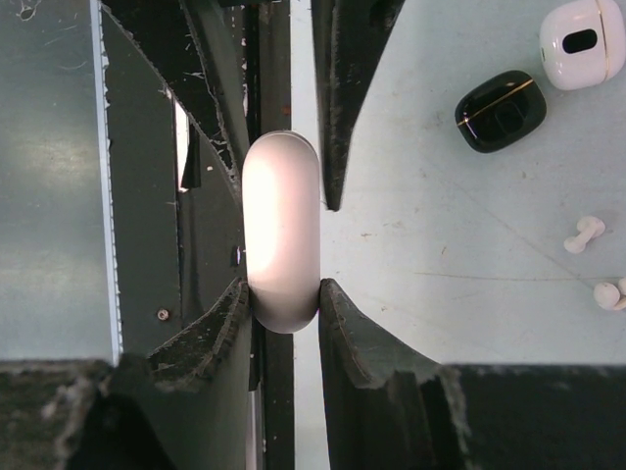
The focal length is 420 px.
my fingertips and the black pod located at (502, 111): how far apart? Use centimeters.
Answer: 21.1 centimeters
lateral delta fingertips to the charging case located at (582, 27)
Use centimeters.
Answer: right: 18.3 centimeters
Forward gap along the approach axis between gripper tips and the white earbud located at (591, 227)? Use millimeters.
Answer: 98 millimeters
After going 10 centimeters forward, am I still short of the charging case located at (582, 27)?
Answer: yes
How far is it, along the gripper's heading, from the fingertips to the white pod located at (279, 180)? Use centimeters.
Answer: 0.8 centimeters
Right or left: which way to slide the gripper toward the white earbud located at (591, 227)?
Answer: right
